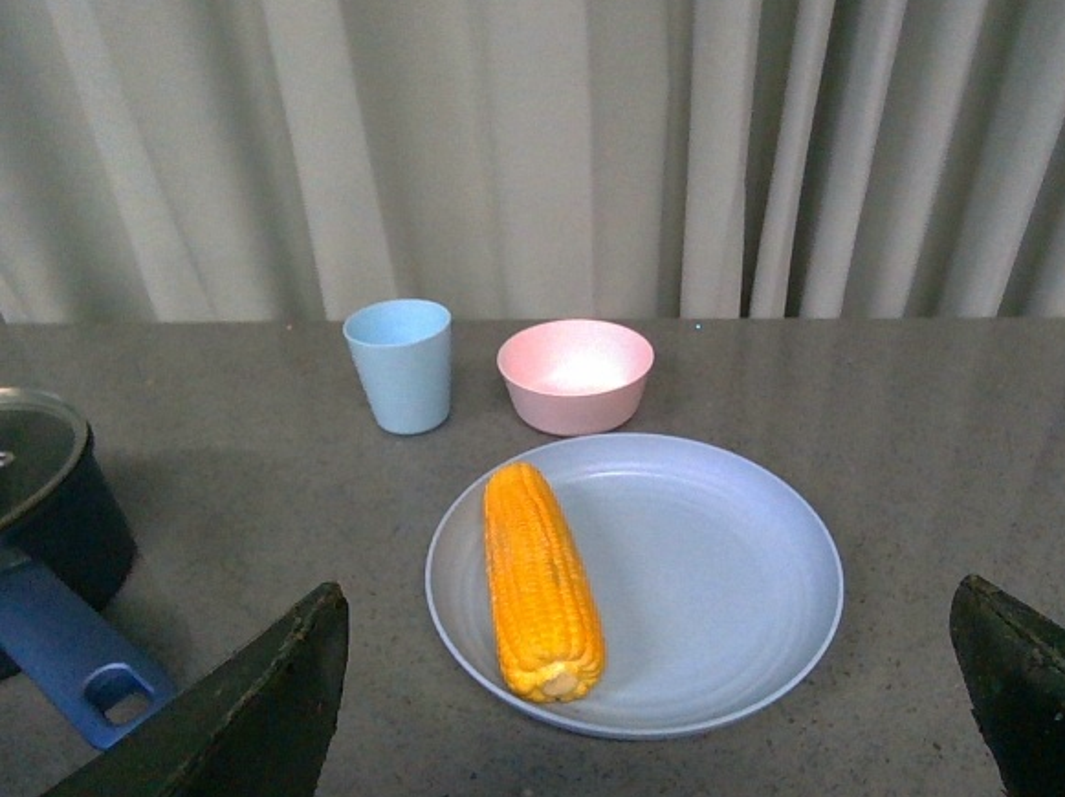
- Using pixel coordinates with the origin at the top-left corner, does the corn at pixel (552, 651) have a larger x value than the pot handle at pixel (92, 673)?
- Yes
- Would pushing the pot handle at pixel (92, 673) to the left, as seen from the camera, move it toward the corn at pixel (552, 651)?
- No
